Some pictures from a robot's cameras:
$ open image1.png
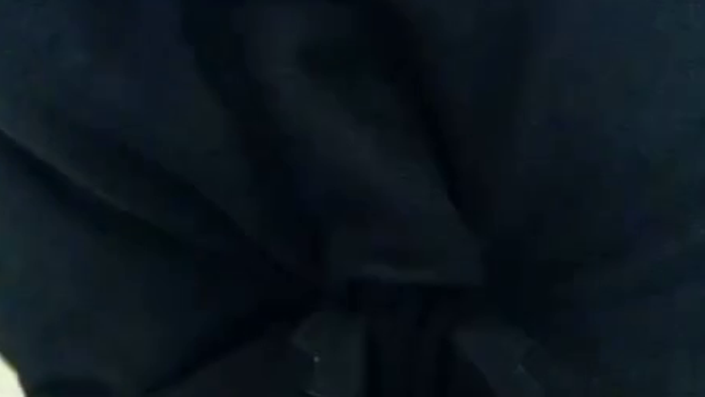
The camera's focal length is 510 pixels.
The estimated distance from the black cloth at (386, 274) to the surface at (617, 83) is 2.1 inches.
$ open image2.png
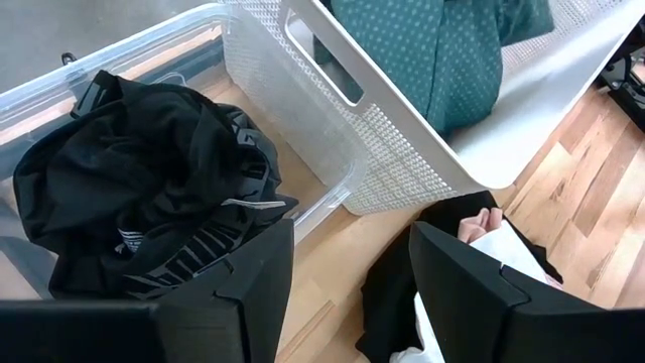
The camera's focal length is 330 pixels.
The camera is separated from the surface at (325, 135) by 12.3 inches.
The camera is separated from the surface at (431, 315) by 3.5 inches.
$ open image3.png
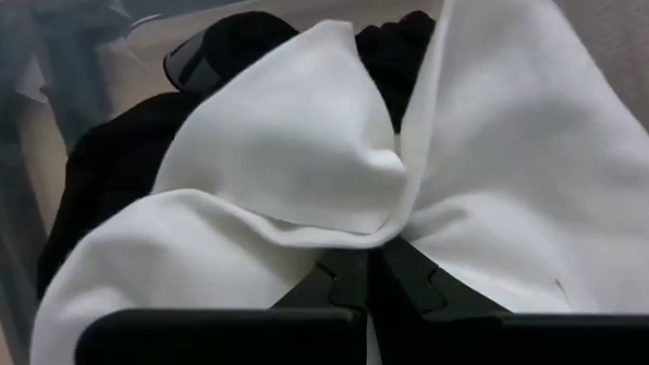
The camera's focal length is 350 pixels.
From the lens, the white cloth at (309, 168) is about 3.8 inches away.
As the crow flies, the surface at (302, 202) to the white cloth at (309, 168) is 0.4 inches.
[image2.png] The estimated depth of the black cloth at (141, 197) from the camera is 8.0 inches.
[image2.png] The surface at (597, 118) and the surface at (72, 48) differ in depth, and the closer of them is the surface at (597, 118).
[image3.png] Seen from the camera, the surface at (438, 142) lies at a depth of 4.2 inches.
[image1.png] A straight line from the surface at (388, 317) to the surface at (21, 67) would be 3.0 inches long.
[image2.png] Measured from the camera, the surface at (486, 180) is 8.6 inches away.
